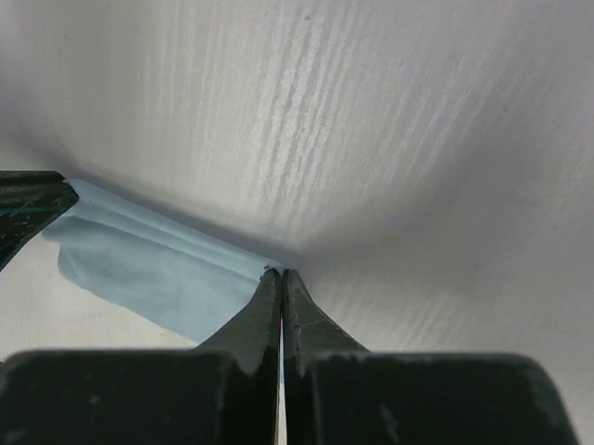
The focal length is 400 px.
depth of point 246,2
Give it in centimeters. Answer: It's about 12.1 centimeters away.
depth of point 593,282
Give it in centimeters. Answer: It's about 11.5 centimeters away.
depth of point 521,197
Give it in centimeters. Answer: It's about 11.4 centimeters away.
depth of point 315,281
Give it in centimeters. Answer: It's about 15.0 centimeters away.
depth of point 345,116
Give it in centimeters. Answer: It's about 12.3 centimeters away.
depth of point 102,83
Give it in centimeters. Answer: It's about 15.1 centimeters away.
